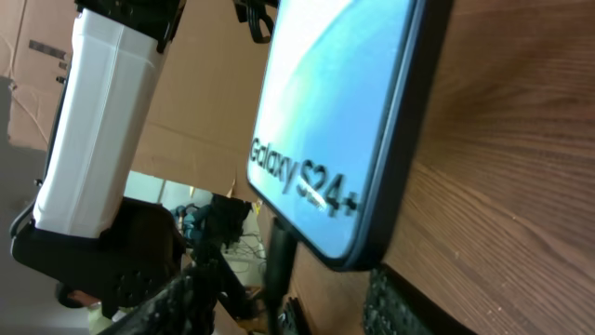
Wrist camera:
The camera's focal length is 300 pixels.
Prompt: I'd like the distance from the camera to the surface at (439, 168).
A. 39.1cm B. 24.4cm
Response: A

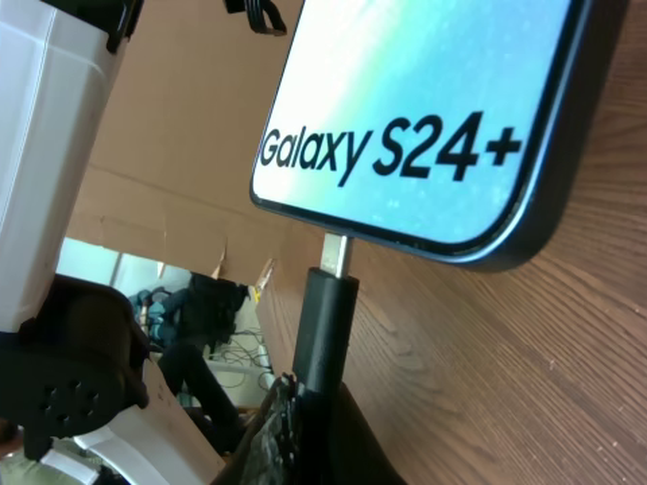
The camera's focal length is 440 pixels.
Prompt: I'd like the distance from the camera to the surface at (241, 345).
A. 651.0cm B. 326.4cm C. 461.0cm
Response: B

